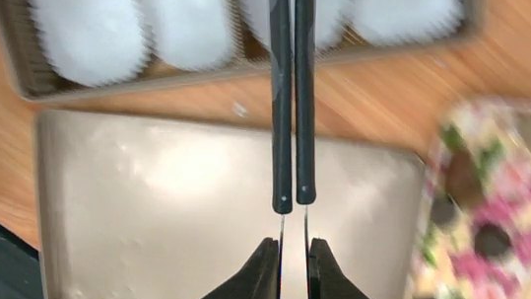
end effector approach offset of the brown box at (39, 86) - 6.9 inches
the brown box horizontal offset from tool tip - 7.6 inches to the left
